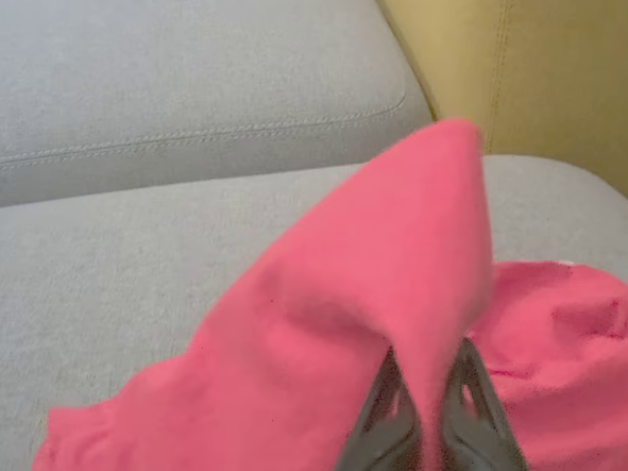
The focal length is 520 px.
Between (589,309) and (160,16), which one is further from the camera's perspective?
(160,16)

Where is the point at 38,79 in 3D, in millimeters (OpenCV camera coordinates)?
(-257, -145, 582)

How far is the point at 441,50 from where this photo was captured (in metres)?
0.570

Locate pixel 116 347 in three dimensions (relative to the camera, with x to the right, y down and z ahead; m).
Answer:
(-0.098, 0.057, 0.283)

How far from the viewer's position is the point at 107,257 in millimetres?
343

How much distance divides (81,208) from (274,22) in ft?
1.142

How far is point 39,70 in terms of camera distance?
1.942 ft

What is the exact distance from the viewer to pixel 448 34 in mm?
541

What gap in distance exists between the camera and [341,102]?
54.7 cm

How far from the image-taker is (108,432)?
0.701 feet

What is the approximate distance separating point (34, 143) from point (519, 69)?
44.0 centimetres

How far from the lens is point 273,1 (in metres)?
0.691

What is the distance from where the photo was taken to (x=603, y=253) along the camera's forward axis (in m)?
0.321

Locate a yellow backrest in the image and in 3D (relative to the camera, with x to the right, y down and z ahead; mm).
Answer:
[572,15], at (217, -188, 435)

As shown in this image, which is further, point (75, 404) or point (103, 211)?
point (103, 211)

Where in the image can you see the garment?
(339, 345)

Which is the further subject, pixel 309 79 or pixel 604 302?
pixel 309 79

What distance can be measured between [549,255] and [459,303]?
262mm

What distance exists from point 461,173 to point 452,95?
492 millimetres
